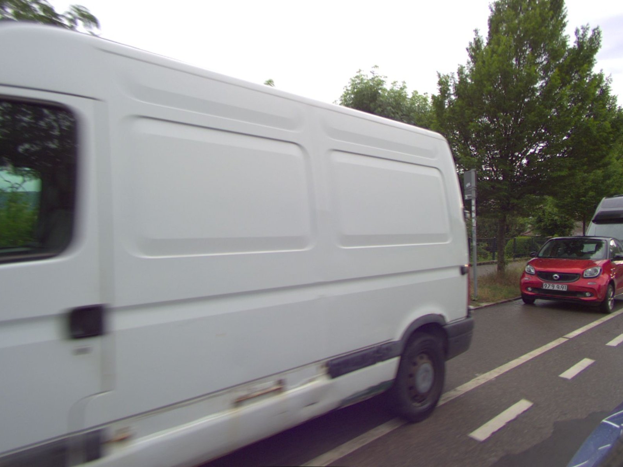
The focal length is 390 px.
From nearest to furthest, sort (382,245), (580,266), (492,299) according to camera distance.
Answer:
(382,245) < (580,266) < (492,299)

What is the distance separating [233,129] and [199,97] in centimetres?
24

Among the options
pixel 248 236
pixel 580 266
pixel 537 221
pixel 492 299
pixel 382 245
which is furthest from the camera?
pixel 537 221

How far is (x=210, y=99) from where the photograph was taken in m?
2.10

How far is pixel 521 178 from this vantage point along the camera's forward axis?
1081 centimetres

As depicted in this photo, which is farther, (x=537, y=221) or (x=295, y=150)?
(x=537, y=221)

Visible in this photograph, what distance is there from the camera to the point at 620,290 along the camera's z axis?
833 centimetres

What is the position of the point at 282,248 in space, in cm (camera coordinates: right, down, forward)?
(-17, 9, 224)

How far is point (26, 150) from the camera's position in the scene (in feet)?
4.97

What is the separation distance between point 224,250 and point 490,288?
8.81m

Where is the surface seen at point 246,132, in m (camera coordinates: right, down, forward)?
(-0.38, -0.57, 2.25)

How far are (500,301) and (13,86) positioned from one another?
369 inches

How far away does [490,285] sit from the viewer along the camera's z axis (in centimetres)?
1057

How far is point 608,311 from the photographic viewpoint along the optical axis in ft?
25.7

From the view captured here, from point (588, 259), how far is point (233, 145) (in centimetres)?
871

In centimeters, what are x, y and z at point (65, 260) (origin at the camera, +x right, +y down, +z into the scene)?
(-101, 11, 156)

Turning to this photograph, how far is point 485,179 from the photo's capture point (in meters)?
9.71

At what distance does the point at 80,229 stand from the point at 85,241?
67 mm

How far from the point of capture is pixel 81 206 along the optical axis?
5.28ft

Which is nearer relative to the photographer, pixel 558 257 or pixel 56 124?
pixel 56 124

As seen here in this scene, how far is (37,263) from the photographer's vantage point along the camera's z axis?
1.49 meters

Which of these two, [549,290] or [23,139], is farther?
[549,290]

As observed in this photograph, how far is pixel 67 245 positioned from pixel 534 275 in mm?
9313
